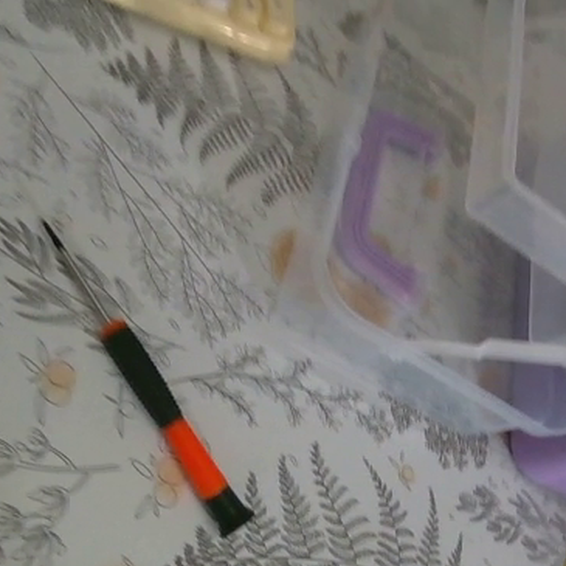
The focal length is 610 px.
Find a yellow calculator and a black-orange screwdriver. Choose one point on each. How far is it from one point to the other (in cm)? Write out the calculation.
Yellow calculator: pixel (241, 13), depth ≈ 31.8 cm
Black-orange screwdriver: pixel (121, 343), depth ≈ 23.7 cm
Gap across the image ≈ 18.2 cm
Depth gap = 31.8 - 23.7 = 8.1 cm
Total distance = √(gap across the image² + depth gap²) = √(18.2² + 8.1²) = 19.9 cm
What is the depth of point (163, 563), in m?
0.226
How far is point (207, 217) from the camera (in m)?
0.290
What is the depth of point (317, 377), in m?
0.291
